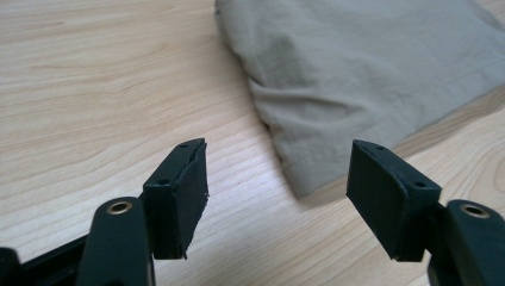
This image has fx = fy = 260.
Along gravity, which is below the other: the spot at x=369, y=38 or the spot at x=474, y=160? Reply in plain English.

Of the spot at x=369, y=38 and the spot at x=474, y=160, the spot at x=474, y=160 is lower.

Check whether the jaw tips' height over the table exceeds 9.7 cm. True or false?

False

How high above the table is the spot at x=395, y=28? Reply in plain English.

The spot at x=395, y=28 is 5 cm above the table.

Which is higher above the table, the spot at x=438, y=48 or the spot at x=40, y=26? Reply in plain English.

The one that's higher is the spot at x=438, y=48.

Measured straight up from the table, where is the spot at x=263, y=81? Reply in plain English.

Measured up from the table, the spot at x=263, y=81 is at 2 cm.

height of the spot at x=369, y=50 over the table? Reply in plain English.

The spot at x=369, y=50 is 4 cm above the table.

